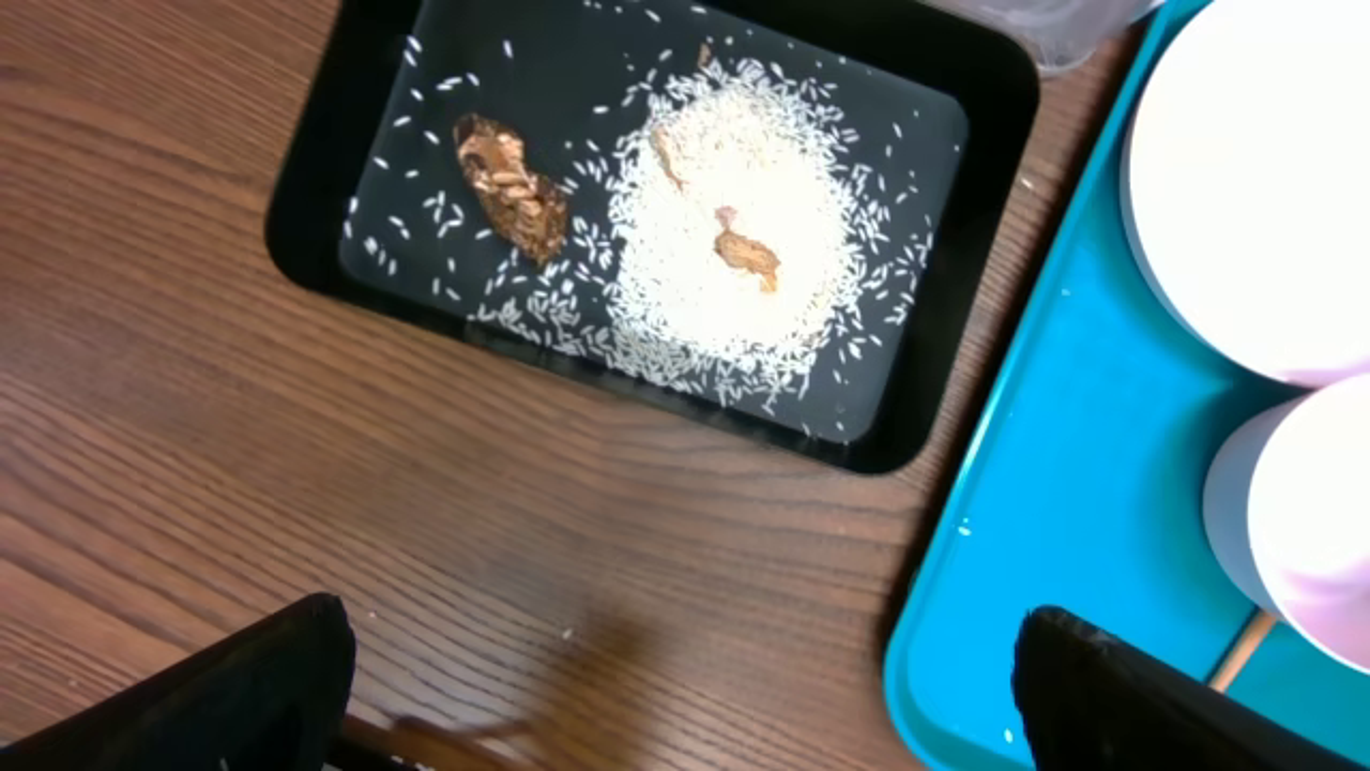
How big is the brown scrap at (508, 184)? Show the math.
Physical span ≈ 6.6 cm
Edge pixels: (459, 122), (560, 250)
Span in pixels = √((560 - 459)² + (250 - 122)²) = 163 px
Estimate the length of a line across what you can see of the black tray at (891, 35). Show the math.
Physical span ≈ 26.6 cm
Edge pixels: (326, 51), (980, 269)
Span in pixels = √((980 - 326)² + (269 - 51)²) = 689 px
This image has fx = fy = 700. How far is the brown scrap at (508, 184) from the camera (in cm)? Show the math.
Depth = focal length · physical span / span in pixels = 700 · 6.6 / 163 = 28.3 cm
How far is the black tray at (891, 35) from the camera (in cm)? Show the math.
Depth = focal length · physical span / span in pixels = 700 · 26.6 / 689 = 27.0 cm
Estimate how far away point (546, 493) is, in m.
0.306
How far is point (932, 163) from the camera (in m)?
0.309
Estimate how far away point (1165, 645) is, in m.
0.318
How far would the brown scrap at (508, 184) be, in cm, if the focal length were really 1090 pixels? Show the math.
Depth = focal length · physical span / span in pixels = 1090 · 6.6 / 163 = 44.1 cm
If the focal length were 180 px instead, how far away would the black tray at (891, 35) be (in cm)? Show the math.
Depth = focal length · physical span / span in pixels = 180 · 26.6 / 689 = 6.9 cm
